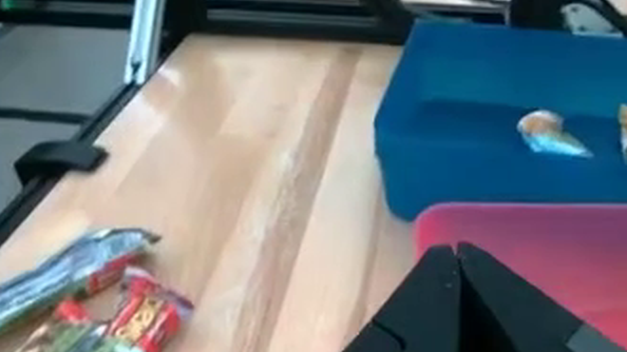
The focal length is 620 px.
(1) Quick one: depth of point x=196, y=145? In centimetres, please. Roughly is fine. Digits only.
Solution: 48
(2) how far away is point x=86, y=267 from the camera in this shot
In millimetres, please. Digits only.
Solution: 359
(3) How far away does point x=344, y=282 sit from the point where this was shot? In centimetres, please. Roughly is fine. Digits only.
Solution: 36
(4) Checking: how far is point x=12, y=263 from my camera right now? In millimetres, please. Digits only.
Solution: 391
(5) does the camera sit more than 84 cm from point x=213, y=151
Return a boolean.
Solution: false
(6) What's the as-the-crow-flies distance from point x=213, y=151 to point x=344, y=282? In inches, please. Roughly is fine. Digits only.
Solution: 7
